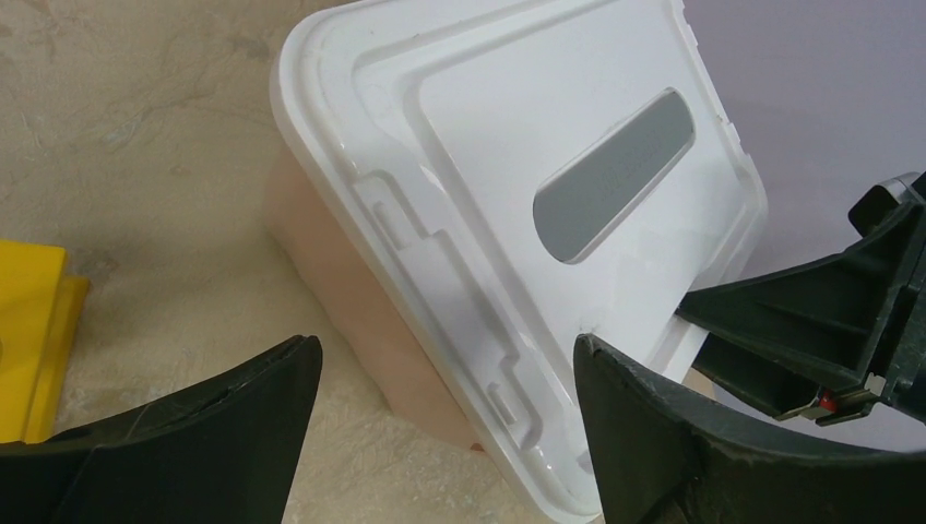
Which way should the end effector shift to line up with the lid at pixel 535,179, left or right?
right
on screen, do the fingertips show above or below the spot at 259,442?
above
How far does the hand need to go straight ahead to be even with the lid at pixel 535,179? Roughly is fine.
3in
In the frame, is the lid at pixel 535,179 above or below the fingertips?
above
